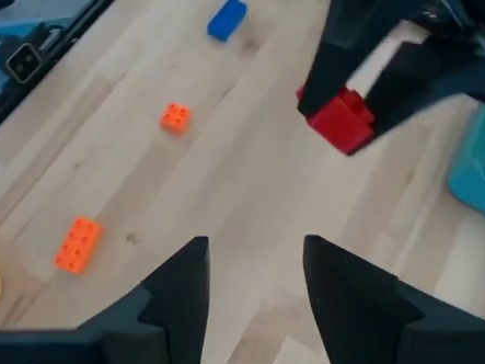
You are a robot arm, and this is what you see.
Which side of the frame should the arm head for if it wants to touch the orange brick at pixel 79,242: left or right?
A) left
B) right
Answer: A
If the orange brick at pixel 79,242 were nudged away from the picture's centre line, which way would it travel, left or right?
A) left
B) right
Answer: A
